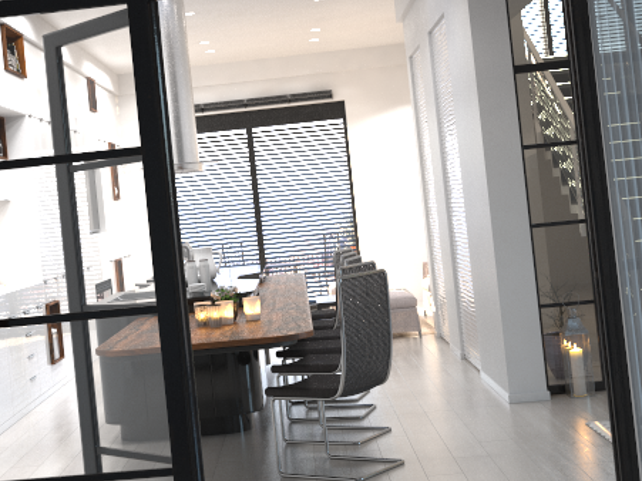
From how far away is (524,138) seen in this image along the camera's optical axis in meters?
8.43

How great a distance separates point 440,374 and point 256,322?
3.37 m

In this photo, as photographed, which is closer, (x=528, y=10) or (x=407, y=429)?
(x=407, y=429)

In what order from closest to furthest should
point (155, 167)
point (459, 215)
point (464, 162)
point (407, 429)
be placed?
1. point (155, 167)
2. point (407, 429)
3. point (464, 162)
4. point (459, 215)

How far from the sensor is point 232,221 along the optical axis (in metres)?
17.0

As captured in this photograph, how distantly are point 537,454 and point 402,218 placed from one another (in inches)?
395

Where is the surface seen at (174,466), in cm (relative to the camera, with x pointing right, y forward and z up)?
(-47, 405, -72)

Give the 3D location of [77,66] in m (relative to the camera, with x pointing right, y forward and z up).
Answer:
(-0.79, 4.02, 0.57)

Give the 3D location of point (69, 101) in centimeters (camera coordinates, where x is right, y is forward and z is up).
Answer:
(-82, 402, 45)

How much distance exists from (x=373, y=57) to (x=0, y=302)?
42.1 ft

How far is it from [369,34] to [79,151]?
1153 centimetres

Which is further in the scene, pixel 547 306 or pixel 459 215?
pixel 459 215

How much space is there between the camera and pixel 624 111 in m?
3.79

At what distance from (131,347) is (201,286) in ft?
13.1

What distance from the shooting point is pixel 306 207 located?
16.8m

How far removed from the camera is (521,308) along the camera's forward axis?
827cm

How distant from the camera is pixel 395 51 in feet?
54.2

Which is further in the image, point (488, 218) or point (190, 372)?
point (488, 218)

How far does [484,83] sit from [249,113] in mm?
8700

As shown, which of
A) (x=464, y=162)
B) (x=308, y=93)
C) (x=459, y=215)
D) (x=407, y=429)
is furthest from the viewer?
(x=308, y=93)

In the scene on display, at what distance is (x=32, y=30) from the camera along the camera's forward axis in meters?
4.02

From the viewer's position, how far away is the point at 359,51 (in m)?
16.5

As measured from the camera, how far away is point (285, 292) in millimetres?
8856
